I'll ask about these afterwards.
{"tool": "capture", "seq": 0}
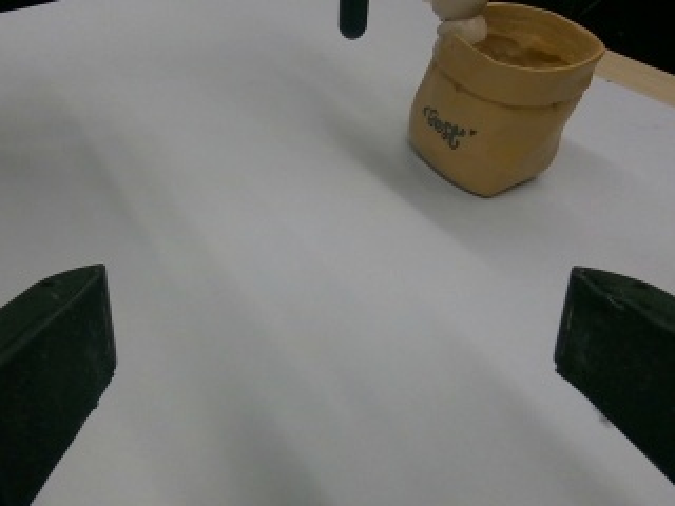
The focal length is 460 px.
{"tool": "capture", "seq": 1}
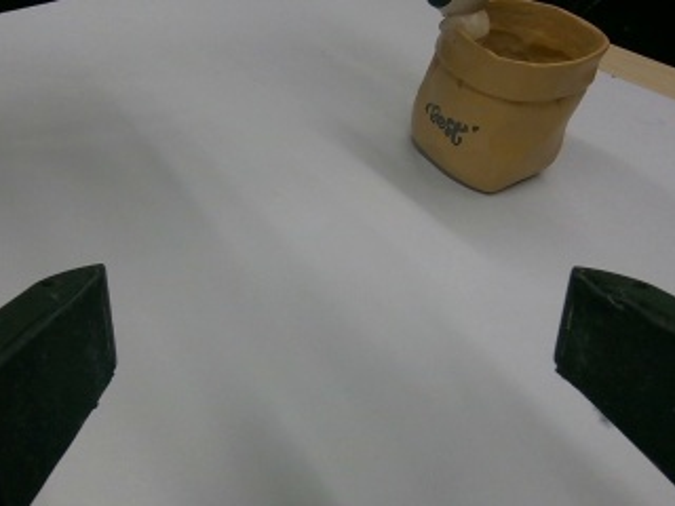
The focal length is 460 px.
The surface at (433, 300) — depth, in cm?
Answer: About 21.4 cm from the camera.
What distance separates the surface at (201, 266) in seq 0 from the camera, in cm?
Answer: Around 22.1 cm.
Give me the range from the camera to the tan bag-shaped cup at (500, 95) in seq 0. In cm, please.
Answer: It's roughly 22.3 cm from the lens.
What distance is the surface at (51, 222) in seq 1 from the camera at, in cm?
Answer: 23.5 cm, roughly.
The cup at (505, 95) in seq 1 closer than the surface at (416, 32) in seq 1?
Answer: yep
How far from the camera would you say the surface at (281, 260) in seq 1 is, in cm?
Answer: It's about 22.6 cm away.
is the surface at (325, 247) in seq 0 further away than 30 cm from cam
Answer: nope
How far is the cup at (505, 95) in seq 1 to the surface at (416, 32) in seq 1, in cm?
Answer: Roughly 22.1 cm in a straight line.
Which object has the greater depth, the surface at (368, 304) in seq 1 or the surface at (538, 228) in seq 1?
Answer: Farther: the surface at (538, 228) in seq 1
